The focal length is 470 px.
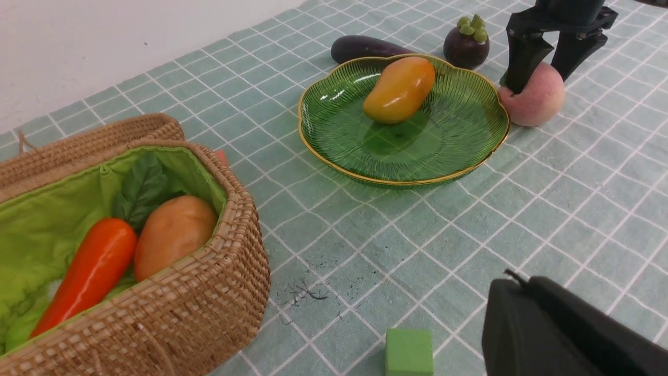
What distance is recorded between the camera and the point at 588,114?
0.570m

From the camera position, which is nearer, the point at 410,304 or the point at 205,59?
the point at 410,304

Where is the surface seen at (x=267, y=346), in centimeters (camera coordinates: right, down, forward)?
(-5.6, 12.2, 37.5)

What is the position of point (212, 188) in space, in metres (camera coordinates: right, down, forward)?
(-0.093, -0.004, 0.352)

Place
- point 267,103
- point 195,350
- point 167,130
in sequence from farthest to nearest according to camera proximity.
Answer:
1. point 267,103
2. point 167,130
3. point 195,350

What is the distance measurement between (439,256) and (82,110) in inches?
18.84

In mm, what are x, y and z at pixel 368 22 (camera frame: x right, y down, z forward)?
(48, -273, 752)

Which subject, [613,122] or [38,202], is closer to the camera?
[38,202]

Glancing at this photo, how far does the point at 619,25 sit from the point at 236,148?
610 mm

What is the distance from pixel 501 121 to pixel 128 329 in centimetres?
41.3

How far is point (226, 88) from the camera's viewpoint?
2.062 feet

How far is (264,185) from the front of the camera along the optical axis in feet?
1.634

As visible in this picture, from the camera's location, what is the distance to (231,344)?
358 millimetres

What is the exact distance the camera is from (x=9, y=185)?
479 millimetres

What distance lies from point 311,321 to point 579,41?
39.5cm

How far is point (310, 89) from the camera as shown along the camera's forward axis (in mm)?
559

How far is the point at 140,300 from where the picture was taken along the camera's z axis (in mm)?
292

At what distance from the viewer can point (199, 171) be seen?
36.8 centimetres

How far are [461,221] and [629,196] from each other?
174 mm

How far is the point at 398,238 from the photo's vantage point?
0.444 metres

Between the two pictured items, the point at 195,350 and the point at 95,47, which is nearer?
the point at 195,350

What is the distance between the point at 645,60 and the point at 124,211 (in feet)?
2.246

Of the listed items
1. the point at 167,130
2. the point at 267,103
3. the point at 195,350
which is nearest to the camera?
the point at 195,350
